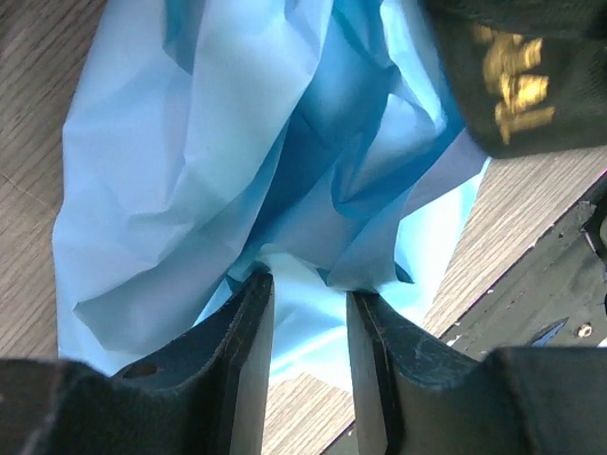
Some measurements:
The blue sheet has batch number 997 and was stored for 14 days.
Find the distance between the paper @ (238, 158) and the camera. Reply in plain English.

The distance between the lens and the paper @ (238, 158) is 8.6cm.

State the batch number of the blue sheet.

The batch number of the blue sheet is 997.

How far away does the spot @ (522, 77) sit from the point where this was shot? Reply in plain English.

The picture puts the spot @ (522, 77) at a depth of 7.2cm.

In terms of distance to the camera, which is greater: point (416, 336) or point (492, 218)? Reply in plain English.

Between point (492, 218) and point (416, 336), the one that lies farther from the camera is point (492, 218).

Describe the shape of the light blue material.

Crumpled and folded, irregular

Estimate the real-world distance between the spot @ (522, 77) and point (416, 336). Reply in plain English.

A straight line from the spot @ (522, 77) to point (416, 336) would be 5.2cm long.

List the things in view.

Crumpled blue sheet, dark object with gold markings, wooden surface, black gripper fingers

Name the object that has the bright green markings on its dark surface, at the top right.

The markings on the dark object at the top right are gold, not green; what the object is isn't clear.

